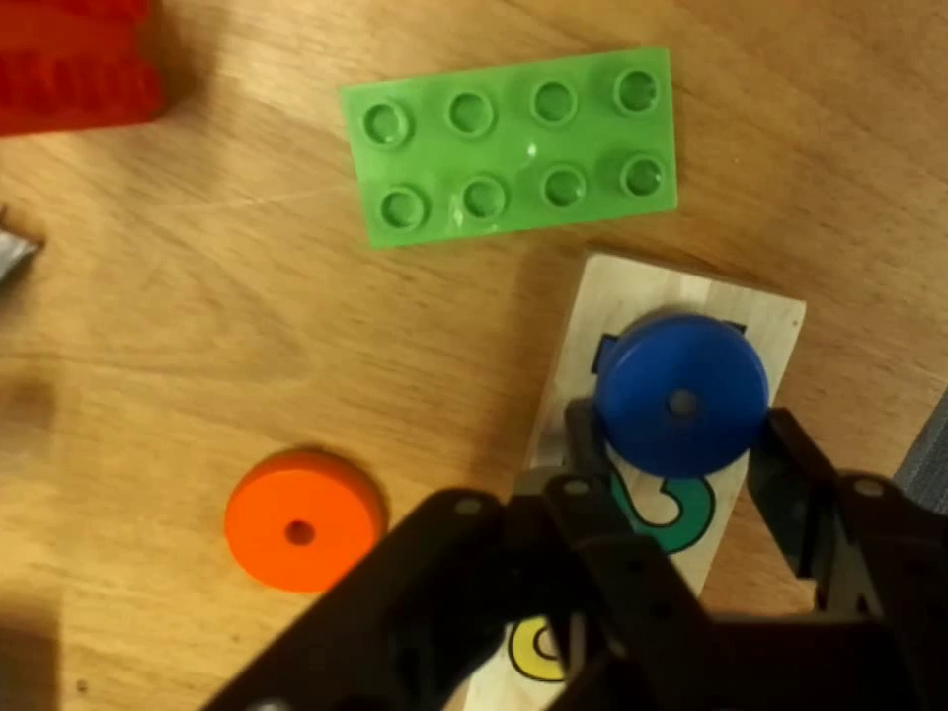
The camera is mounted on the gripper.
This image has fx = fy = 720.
- depth to the green brick: 6 inches
